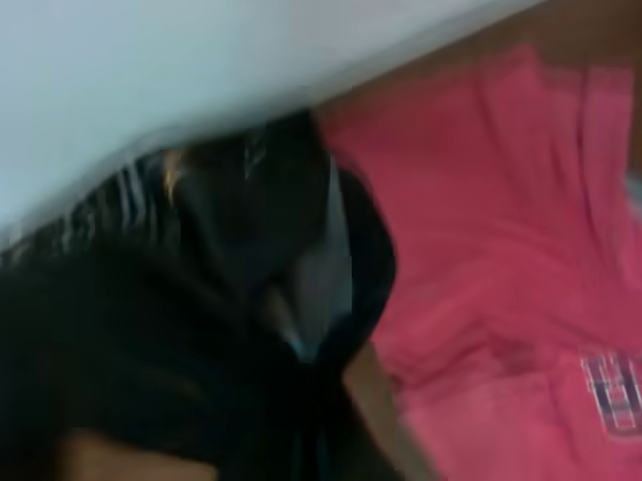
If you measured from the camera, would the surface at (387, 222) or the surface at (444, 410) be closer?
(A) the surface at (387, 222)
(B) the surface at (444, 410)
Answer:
B
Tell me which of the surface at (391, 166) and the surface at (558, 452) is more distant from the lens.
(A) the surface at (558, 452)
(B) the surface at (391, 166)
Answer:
B
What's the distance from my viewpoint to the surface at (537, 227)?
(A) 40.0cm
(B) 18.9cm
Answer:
A
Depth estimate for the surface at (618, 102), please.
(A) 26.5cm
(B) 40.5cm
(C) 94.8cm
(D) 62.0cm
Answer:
B
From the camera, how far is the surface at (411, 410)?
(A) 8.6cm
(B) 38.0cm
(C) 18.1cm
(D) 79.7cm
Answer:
B
